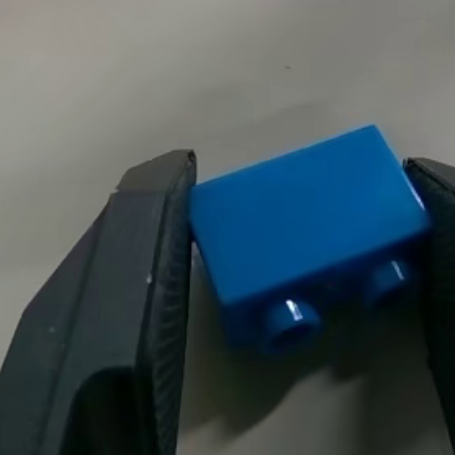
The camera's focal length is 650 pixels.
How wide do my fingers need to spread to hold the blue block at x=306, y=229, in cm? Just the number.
3.1
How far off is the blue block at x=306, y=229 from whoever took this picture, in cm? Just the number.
8.9
